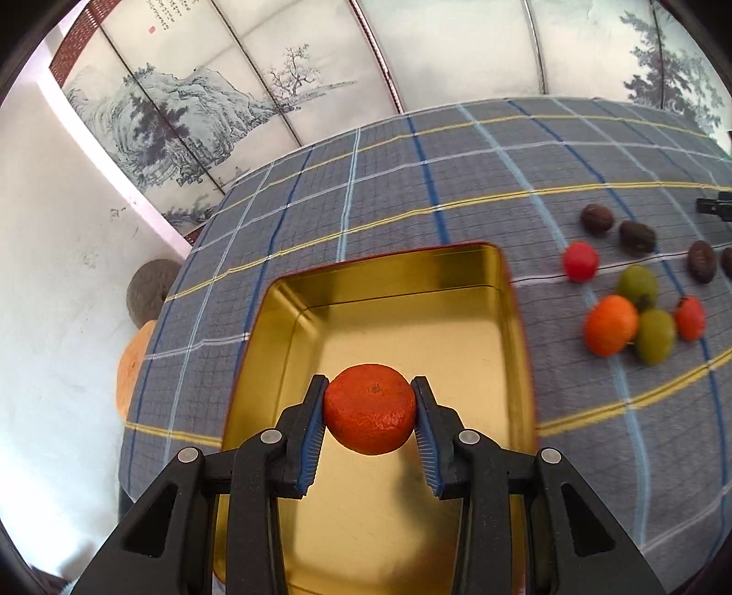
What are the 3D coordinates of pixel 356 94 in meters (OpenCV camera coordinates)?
(-0.036, -0.707, 0.725)

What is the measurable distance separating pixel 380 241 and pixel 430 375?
0.472 feet

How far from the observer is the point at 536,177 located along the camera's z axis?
0.805 feet

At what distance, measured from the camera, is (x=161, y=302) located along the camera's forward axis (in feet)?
4.136

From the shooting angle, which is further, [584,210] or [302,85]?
[302,85]

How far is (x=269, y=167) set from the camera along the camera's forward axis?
0.543m

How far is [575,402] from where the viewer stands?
0.133m

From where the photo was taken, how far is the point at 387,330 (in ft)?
0.700

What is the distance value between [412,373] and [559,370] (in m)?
0.102

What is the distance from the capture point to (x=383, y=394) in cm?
9.6

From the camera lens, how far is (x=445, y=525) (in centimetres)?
12.5

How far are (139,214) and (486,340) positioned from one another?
1.876 m

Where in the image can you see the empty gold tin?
(498, 294)

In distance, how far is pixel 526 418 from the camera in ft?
0.375

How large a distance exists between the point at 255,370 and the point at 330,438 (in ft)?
0.238

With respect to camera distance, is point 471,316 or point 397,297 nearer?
point 471,316

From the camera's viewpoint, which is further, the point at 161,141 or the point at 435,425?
the point at 161,141

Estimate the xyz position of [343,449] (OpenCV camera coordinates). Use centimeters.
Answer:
(-1.6, 9.5, 17.4)
